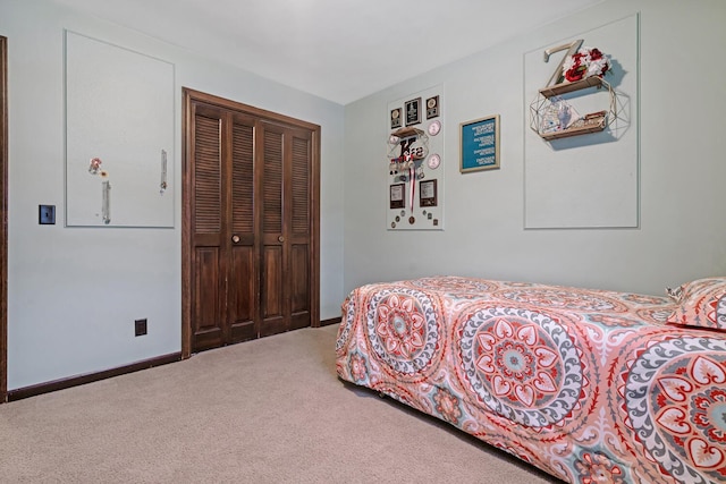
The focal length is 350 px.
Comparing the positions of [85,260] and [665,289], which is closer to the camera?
[665,289]

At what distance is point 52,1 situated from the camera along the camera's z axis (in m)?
2.18

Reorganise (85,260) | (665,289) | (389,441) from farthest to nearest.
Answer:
(85,260), (665,289), (389,441)

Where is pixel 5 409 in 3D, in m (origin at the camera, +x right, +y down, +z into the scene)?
(-1.99, 0.93, 1.95)

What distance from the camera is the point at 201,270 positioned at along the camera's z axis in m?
2.93

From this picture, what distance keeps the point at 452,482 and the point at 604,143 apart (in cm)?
209

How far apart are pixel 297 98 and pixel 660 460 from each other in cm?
361

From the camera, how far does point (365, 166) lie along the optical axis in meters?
3.67

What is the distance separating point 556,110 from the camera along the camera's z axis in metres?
2.33

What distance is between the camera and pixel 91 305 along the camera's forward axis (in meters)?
2.36

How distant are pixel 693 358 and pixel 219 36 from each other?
3.19m

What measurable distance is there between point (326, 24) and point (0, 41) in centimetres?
192

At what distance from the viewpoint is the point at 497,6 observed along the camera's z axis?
2252mm

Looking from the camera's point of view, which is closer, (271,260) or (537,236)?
(537,236)

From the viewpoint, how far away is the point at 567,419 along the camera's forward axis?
1323 mm

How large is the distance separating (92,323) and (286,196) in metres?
1.84

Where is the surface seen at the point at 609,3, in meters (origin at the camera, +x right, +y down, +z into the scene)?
(1.50, -1.45, 2.13)

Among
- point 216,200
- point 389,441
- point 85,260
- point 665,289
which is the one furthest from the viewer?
point 216,200

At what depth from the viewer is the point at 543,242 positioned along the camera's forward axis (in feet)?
8.02

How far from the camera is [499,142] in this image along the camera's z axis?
265 cm

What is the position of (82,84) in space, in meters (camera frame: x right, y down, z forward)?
(-1.83, -1.03, 2.29)

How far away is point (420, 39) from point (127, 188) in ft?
7.88
